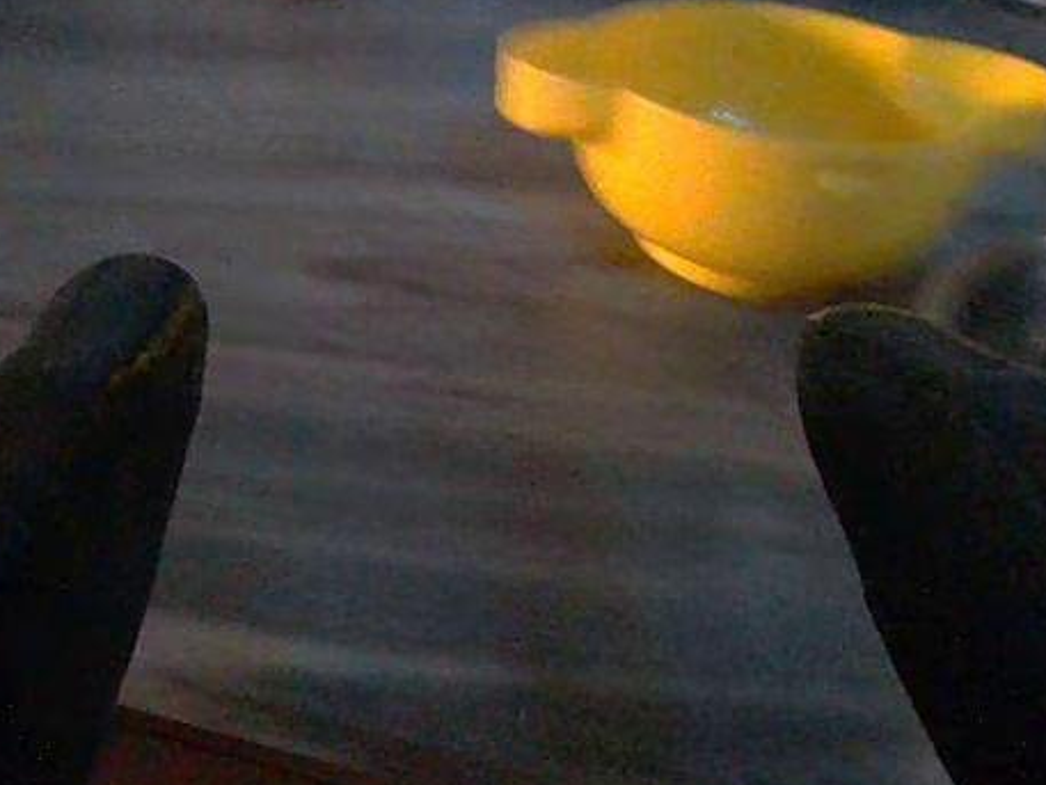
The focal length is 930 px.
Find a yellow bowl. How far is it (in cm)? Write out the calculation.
Location: (813, 184)
Edge pixels: (499, 108), (971, 186)
Size in the image = sqrt((971 - 499)^2 + (186 - 108)^2) = 478 px
Real size: about 11.0 cm
Distance from the camera = focal length * real size / size in the image = 930 * 11.0 / 478 = 21.4 cm
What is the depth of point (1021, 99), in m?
0.227
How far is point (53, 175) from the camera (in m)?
0.265
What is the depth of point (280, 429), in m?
0.183
